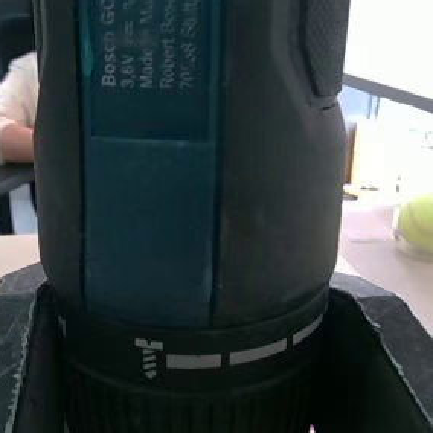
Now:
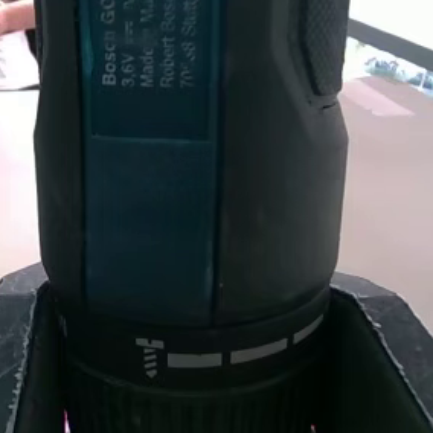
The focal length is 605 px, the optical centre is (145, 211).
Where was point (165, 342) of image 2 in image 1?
on the gripper
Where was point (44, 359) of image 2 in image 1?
on the gripper
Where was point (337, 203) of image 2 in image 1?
on the gripper
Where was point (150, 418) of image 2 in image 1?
on the gripper
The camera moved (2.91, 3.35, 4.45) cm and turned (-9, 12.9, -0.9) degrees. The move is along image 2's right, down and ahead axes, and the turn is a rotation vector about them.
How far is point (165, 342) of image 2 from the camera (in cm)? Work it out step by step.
In image 1: it moves with the camera, so can't triangulate
Depth by eye ≈ 7.0 cm
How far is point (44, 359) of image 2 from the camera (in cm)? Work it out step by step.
In image 1: it moves with the camera, so can't triangulate
Depth by eye ≈ 7.2 cm
